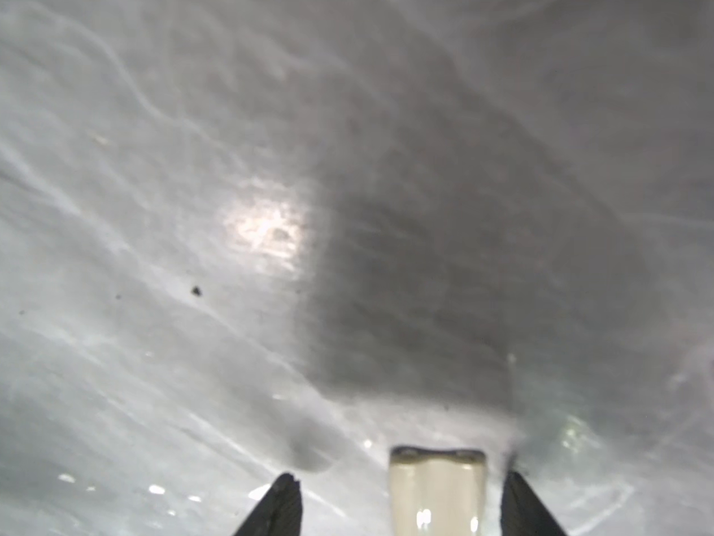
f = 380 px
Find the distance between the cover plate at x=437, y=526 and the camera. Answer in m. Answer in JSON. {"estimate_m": 0.098}
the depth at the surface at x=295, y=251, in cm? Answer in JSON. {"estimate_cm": 6.8}
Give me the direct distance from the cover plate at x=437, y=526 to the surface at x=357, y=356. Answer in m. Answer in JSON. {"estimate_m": 0.055}
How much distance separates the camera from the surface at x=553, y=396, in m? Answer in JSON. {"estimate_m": 0.076}
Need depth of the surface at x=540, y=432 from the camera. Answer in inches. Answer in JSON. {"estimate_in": 3.2}
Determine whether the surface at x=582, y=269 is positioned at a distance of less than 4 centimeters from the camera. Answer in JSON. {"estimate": false}
